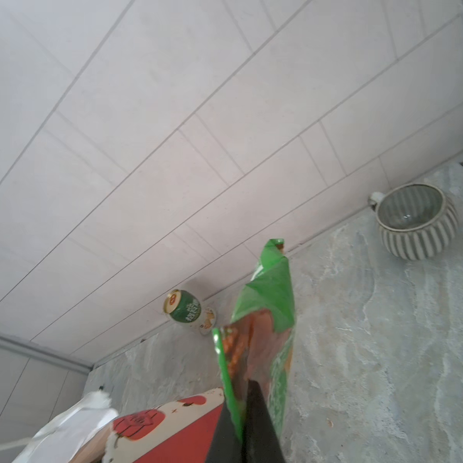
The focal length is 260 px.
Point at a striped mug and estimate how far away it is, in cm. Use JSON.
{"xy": [415, 213], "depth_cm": 40.1}
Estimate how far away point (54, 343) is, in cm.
80.3
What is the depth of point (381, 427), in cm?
32.0
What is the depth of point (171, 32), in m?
0.330
